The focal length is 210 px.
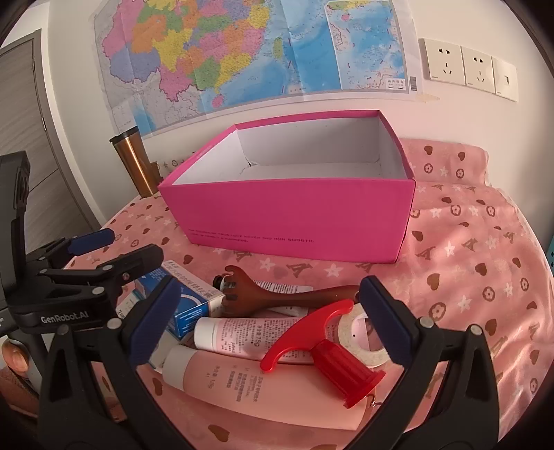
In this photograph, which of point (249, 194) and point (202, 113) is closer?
point (249, 194)

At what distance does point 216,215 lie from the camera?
24.3 centimetres

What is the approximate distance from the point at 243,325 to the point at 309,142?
340mm

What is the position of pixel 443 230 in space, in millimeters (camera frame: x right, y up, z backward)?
(226, -17, -206)

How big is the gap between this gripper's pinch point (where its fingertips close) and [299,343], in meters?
0.058

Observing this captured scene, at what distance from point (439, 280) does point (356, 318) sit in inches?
4.19

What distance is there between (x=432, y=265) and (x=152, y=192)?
62.0cm

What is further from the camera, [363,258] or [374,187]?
[363,258]

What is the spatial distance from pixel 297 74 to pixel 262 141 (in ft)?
0.511

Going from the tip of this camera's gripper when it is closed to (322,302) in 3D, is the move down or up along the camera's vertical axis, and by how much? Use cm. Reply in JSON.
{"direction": "down", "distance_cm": 4.1}

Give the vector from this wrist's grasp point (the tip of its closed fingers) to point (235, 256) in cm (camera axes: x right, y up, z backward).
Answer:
(-4.4, -1.4, -14.3)

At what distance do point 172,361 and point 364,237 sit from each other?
0.684 feet

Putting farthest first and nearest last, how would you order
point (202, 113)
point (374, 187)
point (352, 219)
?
point (202, 113), point (352, 219), point (374, 187)

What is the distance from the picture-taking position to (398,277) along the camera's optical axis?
17.9 cm

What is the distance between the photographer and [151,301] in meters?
0.079

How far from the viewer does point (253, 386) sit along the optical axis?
0.384ft

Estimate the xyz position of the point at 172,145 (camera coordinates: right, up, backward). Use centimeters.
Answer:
(-28.7, 21.5, -56.4)

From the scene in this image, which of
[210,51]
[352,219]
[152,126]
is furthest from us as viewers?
[152,126]

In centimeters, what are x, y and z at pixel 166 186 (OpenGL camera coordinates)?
(-12.7, 3.9, -24.2)

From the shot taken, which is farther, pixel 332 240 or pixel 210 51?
pixel 210 51

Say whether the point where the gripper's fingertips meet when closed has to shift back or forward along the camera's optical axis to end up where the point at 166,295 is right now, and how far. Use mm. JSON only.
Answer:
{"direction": "back", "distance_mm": 40}

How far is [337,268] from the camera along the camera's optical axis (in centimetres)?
22.0

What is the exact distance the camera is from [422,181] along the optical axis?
309 millimetres

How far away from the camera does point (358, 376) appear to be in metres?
0.099

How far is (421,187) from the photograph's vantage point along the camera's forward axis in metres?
0.293

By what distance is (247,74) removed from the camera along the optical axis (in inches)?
14.63

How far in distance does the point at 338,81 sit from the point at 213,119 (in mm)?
300
